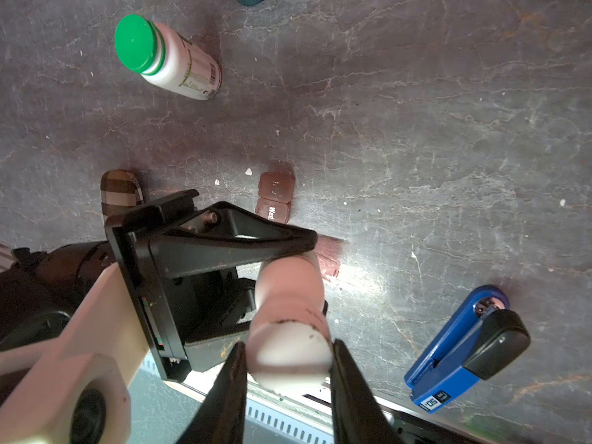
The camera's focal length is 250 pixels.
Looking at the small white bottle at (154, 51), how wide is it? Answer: 1.9in
